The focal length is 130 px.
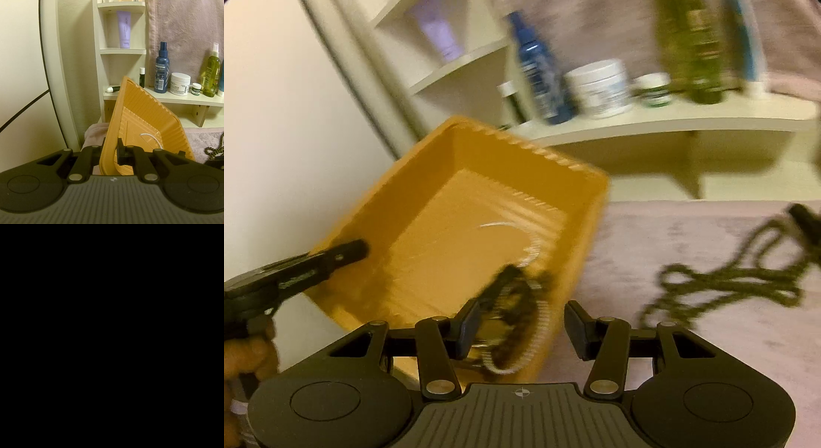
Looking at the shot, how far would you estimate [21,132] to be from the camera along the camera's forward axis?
0.301 meters

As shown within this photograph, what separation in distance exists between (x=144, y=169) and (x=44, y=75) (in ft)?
1.453

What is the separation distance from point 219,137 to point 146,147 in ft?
0.891

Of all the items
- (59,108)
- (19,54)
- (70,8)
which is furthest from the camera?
(59,108)

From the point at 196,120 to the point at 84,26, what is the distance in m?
0.496

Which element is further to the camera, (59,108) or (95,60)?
(59,108)

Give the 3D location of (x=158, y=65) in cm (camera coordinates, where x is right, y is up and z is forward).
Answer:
(12.8, 12.9, 32.2)

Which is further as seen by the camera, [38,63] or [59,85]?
[59,85]

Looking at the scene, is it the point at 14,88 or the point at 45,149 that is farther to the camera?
the point at 45,149

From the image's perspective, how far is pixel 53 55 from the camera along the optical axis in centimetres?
36.7

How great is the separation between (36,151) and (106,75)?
34.1cm

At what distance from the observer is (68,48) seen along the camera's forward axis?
1.255 feet

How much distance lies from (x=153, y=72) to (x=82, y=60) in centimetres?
23.5

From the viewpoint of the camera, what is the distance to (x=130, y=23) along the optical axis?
282 mm

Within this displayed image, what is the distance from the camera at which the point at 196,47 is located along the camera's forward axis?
29.8cm

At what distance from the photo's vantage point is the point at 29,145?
0.331 meters

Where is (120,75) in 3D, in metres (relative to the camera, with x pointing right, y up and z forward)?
(0.029, 0.121, 0.413)

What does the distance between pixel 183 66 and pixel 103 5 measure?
0.293 metres

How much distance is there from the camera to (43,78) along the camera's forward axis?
38.6cm

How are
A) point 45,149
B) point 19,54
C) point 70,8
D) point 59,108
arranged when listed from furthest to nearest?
point 59,108, point 45,149, point 70,8, point 19,54

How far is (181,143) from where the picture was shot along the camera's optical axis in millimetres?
268

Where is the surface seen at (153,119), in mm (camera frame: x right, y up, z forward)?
(114, -20, 341)

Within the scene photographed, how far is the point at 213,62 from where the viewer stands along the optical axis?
281 mm
